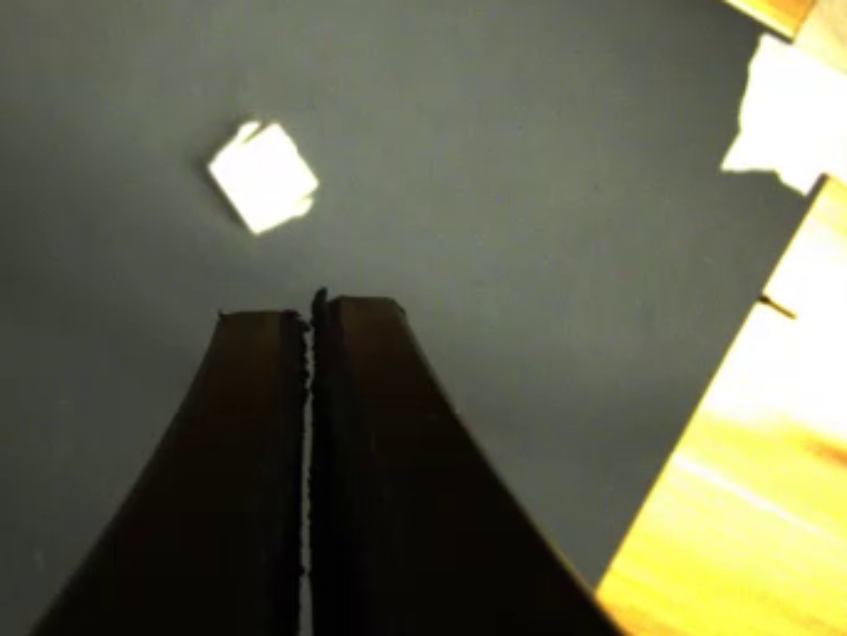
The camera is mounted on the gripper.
Which way should the camera pan to bring the terminal to the centre of the view, right or left?
left
Which side edge of the image, left or right, would the terminal reach if pushed sideways along the longest route out?
right
